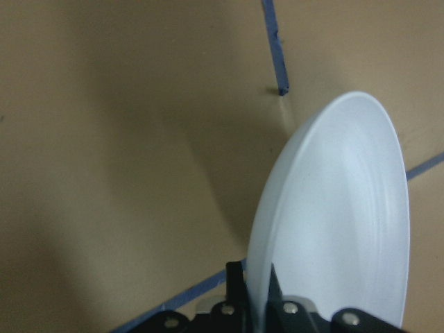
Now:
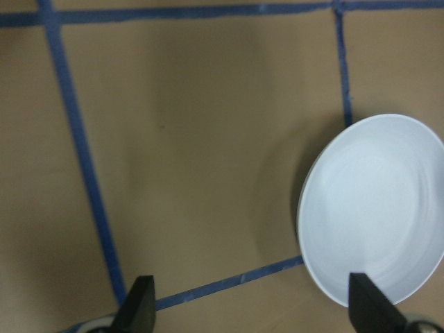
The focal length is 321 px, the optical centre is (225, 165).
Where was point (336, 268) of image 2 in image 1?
hidden
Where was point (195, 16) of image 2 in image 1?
out of view
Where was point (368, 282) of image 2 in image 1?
on the gripper
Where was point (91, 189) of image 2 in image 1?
out of view
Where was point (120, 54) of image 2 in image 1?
out of view
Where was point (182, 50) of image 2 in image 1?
out of view
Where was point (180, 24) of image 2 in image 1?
out of view
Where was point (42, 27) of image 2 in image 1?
out of view
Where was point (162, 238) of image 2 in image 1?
out of view
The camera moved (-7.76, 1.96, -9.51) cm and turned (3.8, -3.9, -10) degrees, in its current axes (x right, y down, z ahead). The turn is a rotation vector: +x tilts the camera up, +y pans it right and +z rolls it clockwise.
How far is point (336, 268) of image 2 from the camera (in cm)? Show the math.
Match in image 1: hidden, so can't triangulate
Depth ≈ 33.9 cm
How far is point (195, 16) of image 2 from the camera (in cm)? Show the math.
Match in image 1: out of view, so can't triangulate
Depth ≈ 26.2 cm
